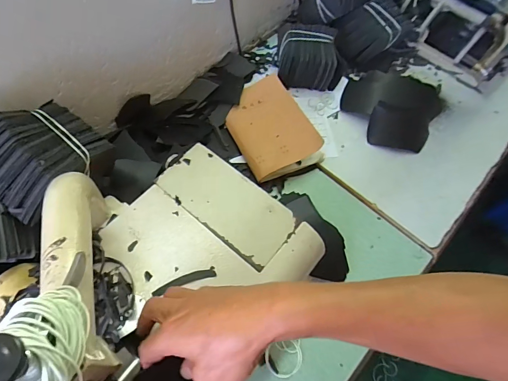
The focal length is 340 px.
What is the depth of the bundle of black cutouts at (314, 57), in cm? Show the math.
Edge pixels: (311, 24), (311, 90)
Physical span: about 14.0 cm
Span in the image = 90 - 24 = 66 px
Depth = focal length * physical span / span in the image = 340 * 14.0 / 66 = 72.1 cm
